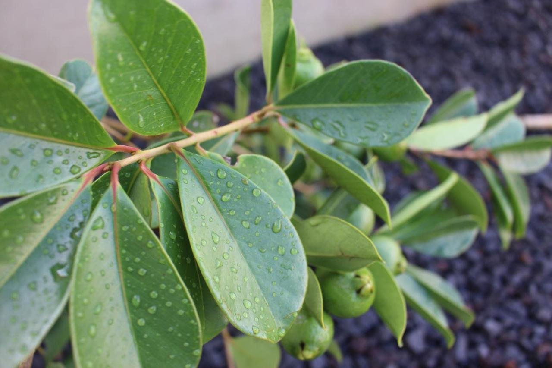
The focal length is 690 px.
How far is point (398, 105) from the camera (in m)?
0.27
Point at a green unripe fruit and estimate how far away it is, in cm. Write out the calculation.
Location: (348, 293)
Edges: (322, 296), (374, 288)
Size in the image = sqrt((374 - 322)^2 + (296 - 288)^2) = 53 px
Actual size: about 2.2 cm
Distance = focal length * actual size / size in the image = 690 * 2.2 / 53 = 28.6 cm
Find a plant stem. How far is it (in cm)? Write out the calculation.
Location: (196, 137)
Edges: (118, 164), (271, 108)
Size in the image = sqrt((271 - 118)^2 + (164 - 108)^2) = 163 px
Actual size: about 6.1 cm
Distance = focal length * actual size / size in the image = 690 * 6.1 / 163 = 25.8 cm
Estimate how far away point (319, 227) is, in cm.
26.7
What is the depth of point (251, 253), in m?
0.23
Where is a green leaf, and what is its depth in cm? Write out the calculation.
Location: (242, 247)
Edges: (185, 151), (285, 332)
Size in the image = sqrt((285 - 185)^2 + (332 - 151)^2) = 207 px
Actual size: about 6.9 cm
Distance = focal length * actual size / size in the image = 690 * 6.9 / 207 = 23.0 cm
